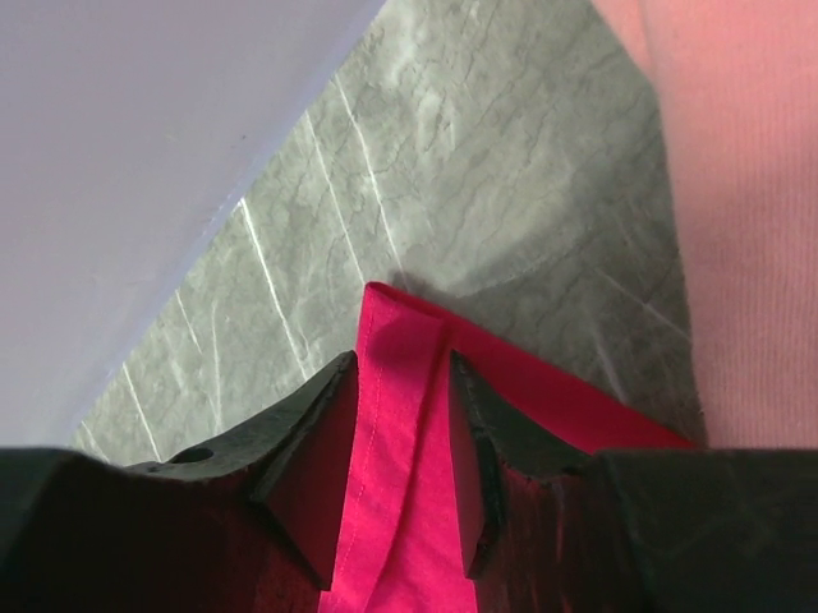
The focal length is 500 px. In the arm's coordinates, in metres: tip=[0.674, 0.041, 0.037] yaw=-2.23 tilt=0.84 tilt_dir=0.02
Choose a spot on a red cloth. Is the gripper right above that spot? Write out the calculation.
Red cloth: pixel (399, 545)
Going straight down, the gripper lands at: (410, 361)
Error right in the image ≈ -0.009 m
Error up in the image ≈ -0.075 m
Image right, in the arm's axes = (cos(yaw), sin(yaw)) = (cos(-2.23), sin(-2.23)) = (-0.612, -0.790)
Image up, in the arm's axes = (-sin(yaw), cos(yaw)) = (0.790, -0.612)
Move = error right × image right + error up × image up = -0.009 × (-0.612, -0.790) + (-0.075) × (0.790, -0.612) = (-0.054, 0.053) m
Goal = tip + move = (0.674, 0.041) + (-0.054, 0.053) = (0.620, 0.094) m
Length of the move = √((-0.054)² + 0.053²) = 0.076 m
Lined up (within 0.02 m)? 0.076 ≥ 0.02, so no
